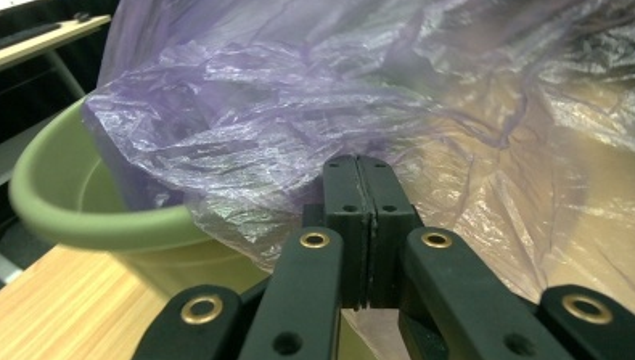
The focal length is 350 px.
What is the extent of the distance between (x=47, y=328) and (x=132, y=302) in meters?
0.085

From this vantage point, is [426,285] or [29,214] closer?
[426,285]

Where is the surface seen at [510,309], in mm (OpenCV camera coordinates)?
(30, 20, 54)

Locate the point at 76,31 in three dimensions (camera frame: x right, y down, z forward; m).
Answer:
(-0.980, -0.606, 1.437)

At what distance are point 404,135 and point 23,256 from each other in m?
1.938

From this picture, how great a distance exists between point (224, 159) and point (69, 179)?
120 millimetres

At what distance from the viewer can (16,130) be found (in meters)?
1.684

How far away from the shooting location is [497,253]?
0.428 ft

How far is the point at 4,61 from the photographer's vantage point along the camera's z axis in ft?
4.126

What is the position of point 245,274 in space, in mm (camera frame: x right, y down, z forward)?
(-28, 36, 135)

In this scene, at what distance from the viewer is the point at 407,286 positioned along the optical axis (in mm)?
77

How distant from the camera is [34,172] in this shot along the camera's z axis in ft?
0.515

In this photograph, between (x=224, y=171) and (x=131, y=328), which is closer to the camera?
(x=224, y=171)

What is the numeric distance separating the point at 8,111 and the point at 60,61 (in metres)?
0.325

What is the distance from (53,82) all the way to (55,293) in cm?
182.9

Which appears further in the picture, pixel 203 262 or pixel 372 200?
pixel 203 262

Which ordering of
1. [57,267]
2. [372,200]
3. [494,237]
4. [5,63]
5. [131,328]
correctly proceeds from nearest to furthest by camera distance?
[372,200] → [494,237] → [131,328] → [57,267] → [5,63]

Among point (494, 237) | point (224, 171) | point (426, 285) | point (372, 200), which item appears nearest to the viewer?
point (426, 285)

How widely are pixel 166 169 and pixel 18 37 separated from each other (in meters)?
1.844

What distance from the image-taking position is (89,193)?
0.193 metres

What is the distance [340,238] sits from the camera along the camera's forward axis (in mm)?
73

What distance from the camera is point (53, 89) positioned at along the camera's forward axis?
1.768m

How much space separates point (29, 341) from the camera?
337mm
